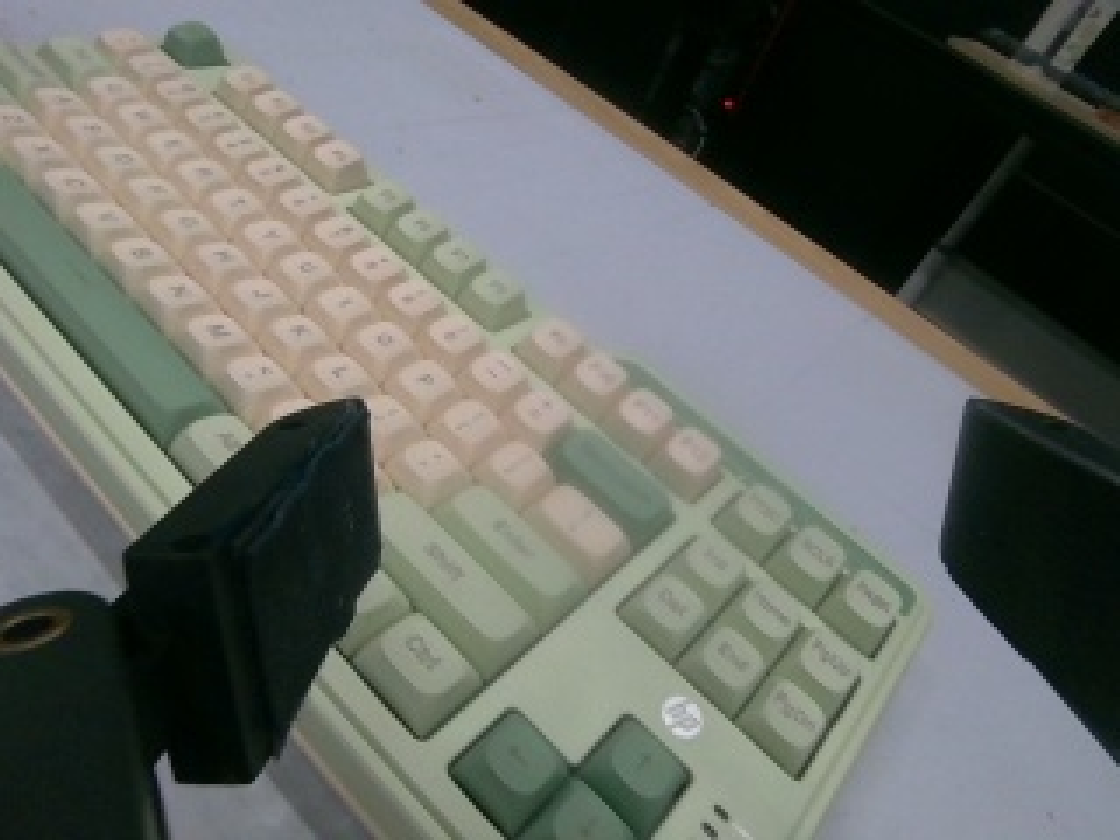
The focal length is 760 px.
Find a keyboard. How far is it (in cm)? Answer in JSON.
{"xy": [614, 666], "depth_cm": 18.1}
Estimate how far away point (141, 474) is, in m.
0.176
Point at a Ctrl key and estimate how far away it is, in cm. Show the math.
Pixel: (414, 666)
Opposite edges: (383, 634), (454, 712)
Size in pixels = sqrt((454 - 383)^2 + (712 - 634)^2) = 105 px
Real size ≈ 2.2 cm
Depth = focal length * real size / size in pixels = 760 * 2.2 / 105 = 15.9 cm
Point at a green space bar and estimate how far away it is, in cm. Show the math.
Pixel: (131, 355)
Opposite edges: (52, 318), (103, 274)
Size in pixels = sqrt((103 - 52)^2 + (318 - 274)^2) = 67 px
Real size ≈ 1.7 cm
Depth = focal length * real size / size in pixels = 760 * 1.7 / 67 = 19.3 cm
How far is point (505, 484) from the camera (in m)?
0.202
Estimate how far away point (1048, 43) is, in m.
1.144
